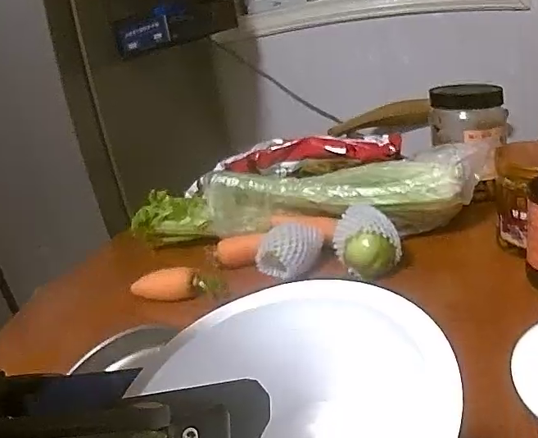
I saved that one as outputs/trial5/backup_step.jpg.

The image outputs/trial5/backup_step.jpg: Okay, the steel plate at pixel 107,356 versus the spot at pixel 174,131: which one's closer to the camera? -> The steel plate at pixel 107,356.
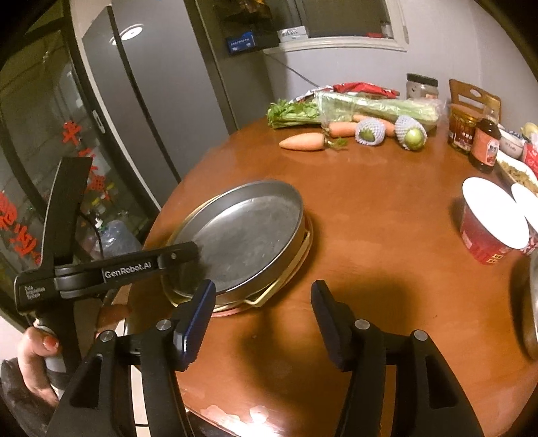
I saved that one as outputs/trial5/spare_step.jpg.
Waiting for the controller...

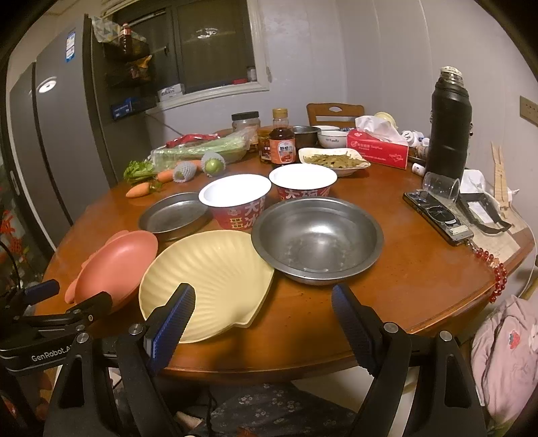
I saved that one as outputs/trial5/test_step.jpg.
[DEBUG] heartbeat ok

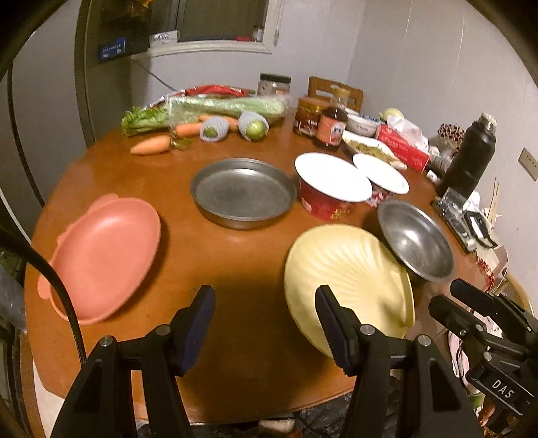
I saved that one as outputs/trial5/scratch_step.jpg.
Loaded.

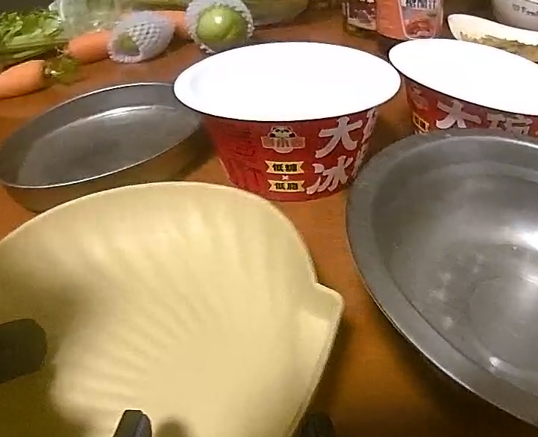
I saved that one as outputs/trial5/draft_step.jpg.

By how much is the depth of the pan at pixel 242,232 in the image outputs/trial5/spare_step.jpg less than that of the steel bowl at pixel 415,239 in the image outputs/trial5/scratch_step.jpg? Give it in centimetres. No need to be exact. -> 7 cm.
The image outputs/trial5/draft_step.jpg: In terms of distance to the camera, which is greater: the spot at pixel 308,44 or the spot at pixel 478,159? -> The spot at pixel 308,44.
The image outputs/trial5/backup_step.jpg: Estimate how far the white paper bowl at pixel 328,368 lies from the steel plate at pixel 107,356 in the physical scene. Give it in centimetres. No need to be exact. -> 24 cm.
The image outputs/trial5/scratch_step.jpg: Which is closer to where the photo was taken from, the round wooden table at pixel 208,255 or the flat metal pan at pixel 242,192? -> The round wooden table.
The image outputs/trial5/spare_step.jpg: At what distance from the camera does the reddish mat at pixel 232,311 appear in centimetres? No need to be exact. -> 15 cm.
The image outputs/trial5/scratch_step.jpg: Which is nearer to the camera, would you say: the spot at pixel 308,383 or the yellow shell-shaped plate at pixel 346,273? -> The spot at pixel 308,383.
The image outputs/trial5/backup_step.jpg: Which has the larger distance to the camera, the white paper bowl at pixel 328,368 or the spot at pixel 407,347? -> The white paper bowl at pixel 328,368.
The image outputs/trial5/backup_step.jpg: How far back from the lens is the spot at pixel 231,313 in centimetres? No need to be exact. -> 17 cm.
